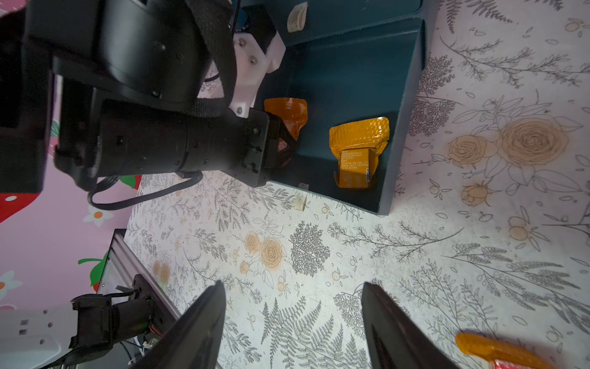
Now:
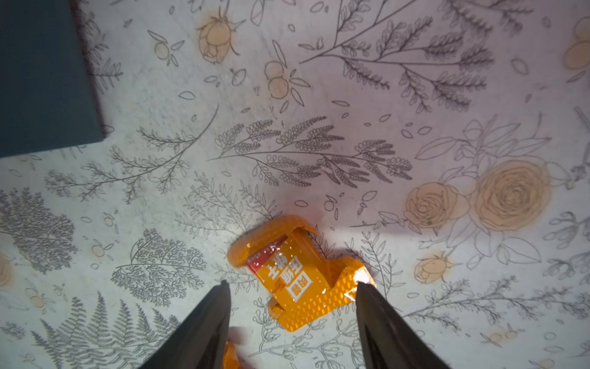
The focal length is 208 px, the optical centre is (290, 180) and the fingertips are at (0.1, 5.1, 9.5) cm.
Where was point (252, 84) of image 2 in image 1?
[495, 225]
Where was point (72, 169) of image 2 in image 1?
[347, 226]
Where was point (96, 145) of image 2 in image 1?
[369, 220]
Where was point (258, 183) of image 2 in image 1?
[480, 287]
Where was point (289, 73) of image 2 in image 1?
[530, 227]
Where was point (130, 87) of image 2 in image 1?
[405, 200]
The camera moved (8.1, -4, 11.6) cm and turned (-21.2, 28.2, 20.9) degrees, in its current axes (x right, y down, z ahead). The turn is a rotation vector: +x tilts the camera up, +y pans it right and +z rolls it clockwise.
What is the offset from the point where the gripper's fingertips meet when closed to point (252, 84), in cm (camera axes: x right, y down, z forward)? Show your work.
Match in image 1: (495, 225)
Lens distortion: small
With the camera's turn undone = (495, 225) rotated by (21.2, -28.2, -20.9) degrees = (346, 103)
Parallax in x = 346 - 252 = 94 px
Pixels from centre = 346 - 290 = 56 px
Depth = (focal length * move right - pixels from centre * move ahead) / parallax = (208 * 8.1 - 56 * 11.6) / 94 = (1684.8 - 649.6) / 94 = 1035.2 / 94 = 11.0 cm
Right of the camera ~ -2.0 cm
Down from the camera ~ -4.7 cm
Offset = (right, down, depth) - fingertips = (-2.0, -4.7, 11.0) - (0.1, 5.1, 9.5) = (-2.1, -9.8, 1.5) cm
Between the fingers? no
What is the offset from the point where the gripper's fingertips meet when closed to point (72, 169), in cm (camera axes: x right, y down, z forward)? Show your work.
Match in image 1: (347, 226)
Lens distortion: small
With the camera's turn undone = (347, 226) rotated by (21.2, -28.2, -20.9) degrees = (242, 144)
Parallax in x = 242 - 72 = 170 px
Pixels from centre = 242 - 290 = -48 px
Depth = (focal length * move right - pixels from centre * move ahead) / parallax = (208 * 8.1 - (-48) * 11.6) / 170 = (1684.8 - (-556.8)) / 170 = 2241.6 / 170 = 13.2 cm
Right of the camera = (x - centre x) * depth / focal length = (72 - 290) * 13.2 / 208 = -13.8 cm
Down from the camera = (y - centre y) * depth / focal length = (169 - 180) * 13.2 / 208 = -0.7 cm
Offset = (right, down, depth) - fingertips = (-13.8, -0.7, 13.2) - (0.1, 5.1, 9.5) = (-13.9, -5.8, 3.7) cm
Between the fingers? no
